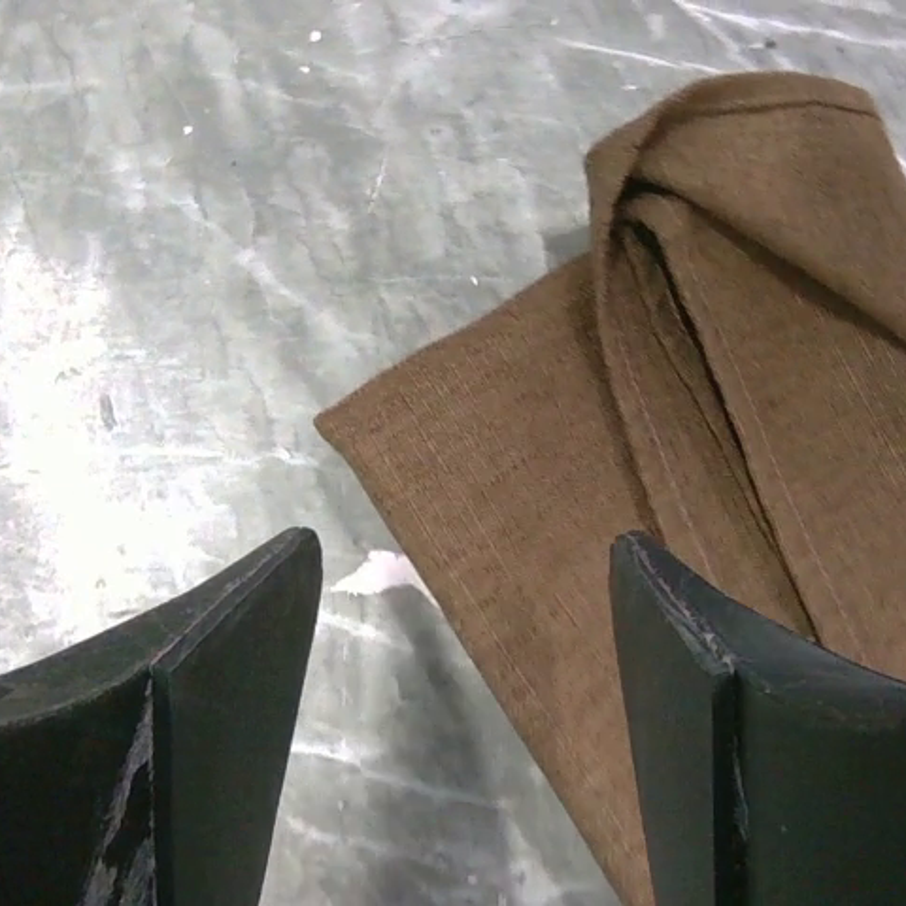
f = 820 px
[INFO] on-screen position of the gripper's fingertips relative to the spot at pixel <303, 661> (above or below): Above
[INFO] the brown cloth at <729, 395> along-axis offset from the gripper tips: 5.2 centimeters
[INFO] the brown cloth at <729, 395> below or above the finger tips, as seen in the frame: Above
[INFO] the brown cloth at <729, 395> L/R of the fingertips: Right
